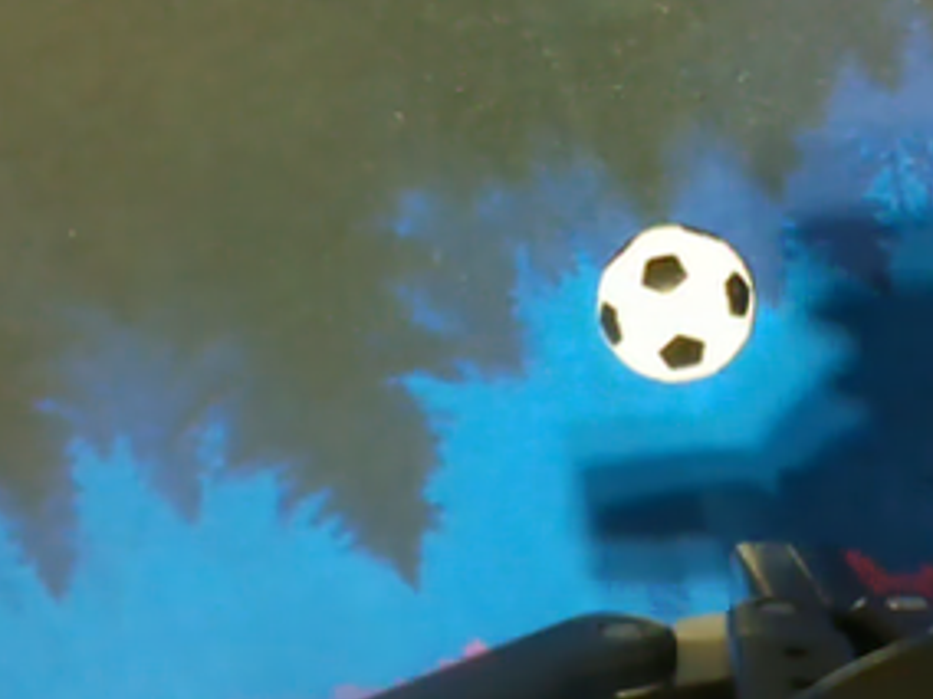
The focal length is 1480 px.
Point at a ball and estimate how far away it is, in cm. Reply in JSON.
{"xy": [675, 280], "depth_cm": 32.9}
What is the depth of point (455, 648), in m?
0.37
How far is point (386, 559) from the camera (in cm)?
36.9
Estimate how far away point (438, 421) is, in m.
0.36
